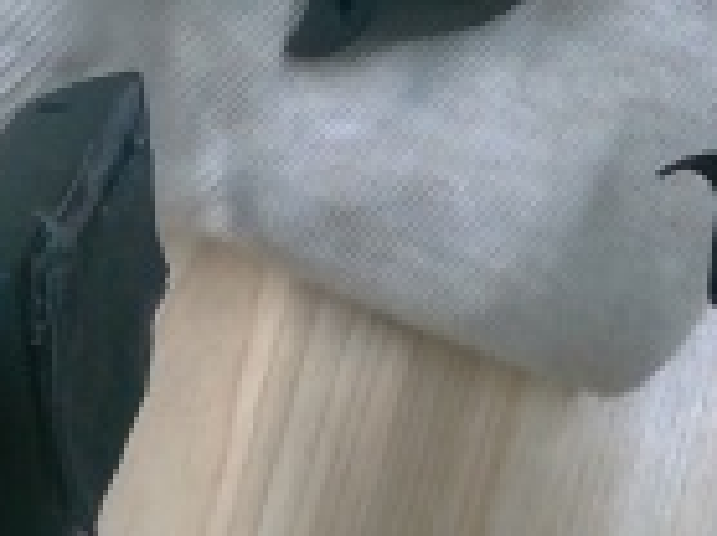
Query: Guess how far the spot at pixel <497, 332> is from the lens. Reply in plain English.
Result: The distance between the lens and the spot at pixel <497, 332> is 12.8 centimetres.
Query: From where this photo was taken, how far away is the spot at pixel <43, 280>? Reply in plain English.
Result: The spot at pixel <43, 280> has a depth from the camera of 7.0 centimetres.
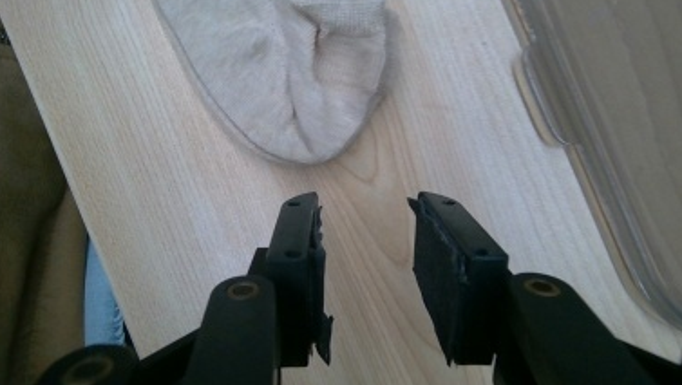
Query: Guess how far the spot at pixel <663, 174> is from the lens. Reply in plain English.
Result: The distance between the lens and the spot at pixel <663, 174> is 16.3 centimetres.
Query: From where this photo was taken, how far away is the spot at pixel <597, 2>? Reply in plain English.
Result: The spot at pixel <597, 2> has a depth from the camera of 16.2 centimetres.
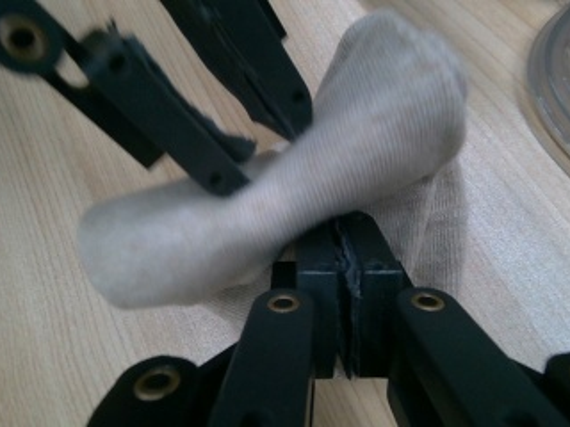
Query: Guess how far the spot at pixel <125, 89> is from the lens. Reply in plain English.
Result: The distance between the lens and the spot at pixel <125, 89> is 6.3 centimetres.
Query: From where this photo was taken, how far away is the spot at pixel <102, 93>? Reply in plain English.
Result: The spot at pixel <102, 93> has a depth from the camera of 6.3 centimetres.
